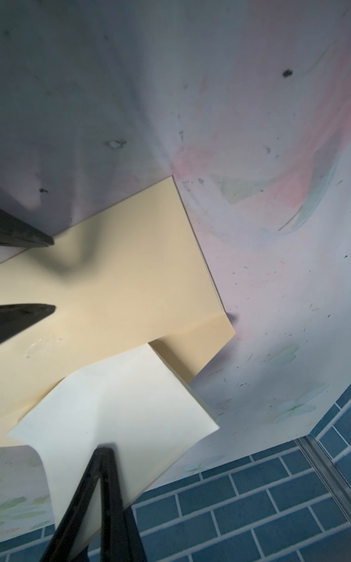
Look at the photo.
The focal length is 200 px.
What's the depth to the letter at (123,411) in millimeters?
149
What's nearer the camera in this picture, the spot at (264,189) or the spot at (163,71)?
spot at (163,71)
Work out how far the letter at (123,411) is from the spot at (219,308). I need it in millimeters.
104
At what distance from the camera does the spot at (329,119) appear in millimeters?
99
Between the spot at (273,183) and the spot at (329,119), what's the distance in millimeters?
35
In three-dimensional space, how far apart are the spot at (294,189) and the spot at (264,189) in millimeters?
20
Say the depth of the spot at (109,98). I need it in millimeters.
77
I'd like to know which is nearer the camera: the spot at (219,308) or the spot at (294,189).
spot at (294,189)
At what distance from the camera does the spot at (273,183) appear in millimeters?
111
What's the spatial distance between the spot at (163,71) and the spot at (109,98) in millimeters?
22
